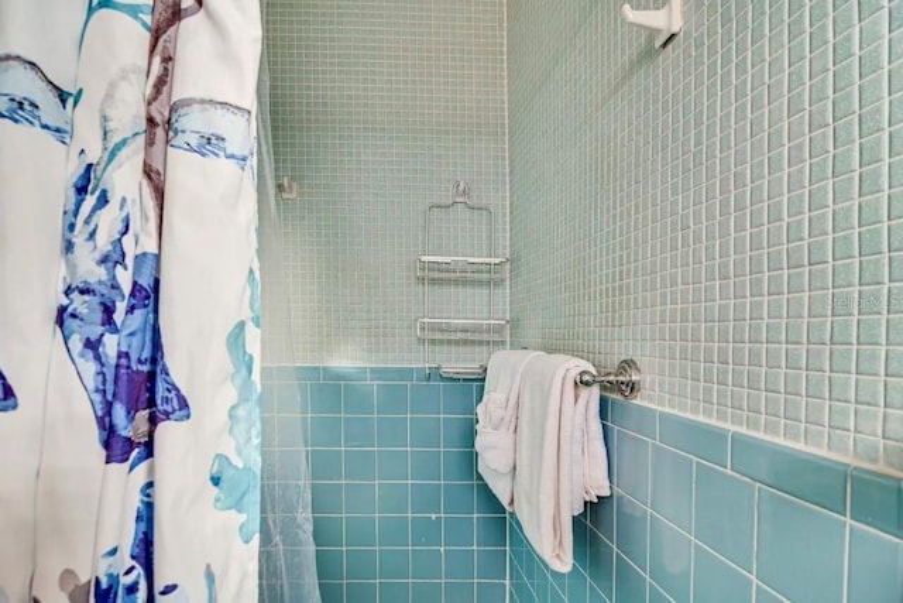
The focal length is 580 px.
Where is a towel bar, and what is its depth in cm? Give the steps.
Position in the image: (617, 379)
Endpoints: (576, 379), (639, 379)
Span in pixels = 639 − 576 = 63 px
Actual span ≈ 9.7 cm
Distance = focal length × actual span / span in pixels = 580 × 9.7 / 63 = 89.3 cm
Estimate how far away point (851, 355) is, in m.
0.538
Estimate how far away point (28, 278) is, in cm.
50.1
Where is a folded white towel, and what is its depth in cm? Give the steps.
Position in the image: (556, 456)
Endpoints: (553, 566), (559, 357)
Span in pixels = √((559 − 553)² + (566 − 357)²) = 209 px
Actual span ≈ 33.2 cm
Distance = focal length × actual span / span in pixels = 580 × 33.2 / 209 = 92.1 cm
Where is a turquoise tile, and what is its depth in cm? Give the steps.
Position in the image: (792, 470)
Endpoints: (731, 446), (845, 493)
Span in pixels = √((845 − 731)² + (493 − 446)²) = 123 px
Actual span ≈ 12.3 cm
Distance = focal length × actual span / span in pixels = 580 × 12.3 / 123 = 58.0 cm
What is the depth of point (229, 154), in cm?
50.1
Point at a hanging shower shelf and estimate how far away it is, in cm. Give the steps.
Position in the image: (460, 291)
Endpoints: (459, 377), (462, 181)
Span in pixels = √((462 − 459)² + (377 − 181)²) = 196 px
Actual span ≈ 53.4 cm
Distance = focal length × actual span / span in pixels = 580 × 53.4 / 196 = 158.0 cm
